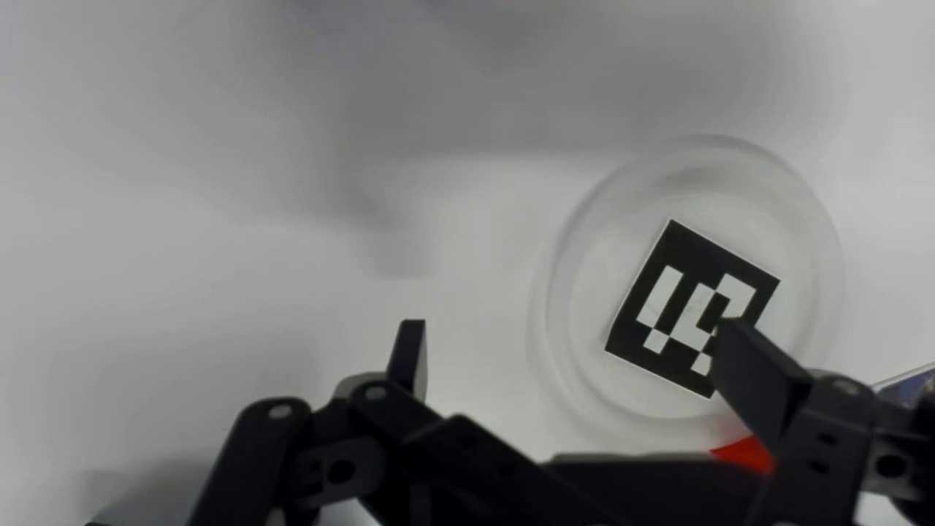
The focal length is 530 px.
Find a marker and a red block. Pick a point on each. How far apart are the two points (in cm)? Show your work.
Marker: pixel (683, 307), depth ≈ 20.9 cm
Red block: pixel (746, 452), depth ≈ 21.7 cm
Difference in the image plane ≈ 6.6 cm
Depth difference = 21.7 - 20.9 = 0.8 cm
Distance = sqrt(difference in the image plane^2 + depth difference^2) = sqrt(6.6^2 + 0.8^2) = 6.6 cm
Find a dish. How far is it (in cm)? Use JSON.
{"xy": [606, 248], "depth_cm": 19.9}
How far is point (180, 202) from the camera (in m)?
0.174
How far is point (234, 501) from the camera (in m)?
0.084
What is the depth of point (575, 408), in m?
0.212
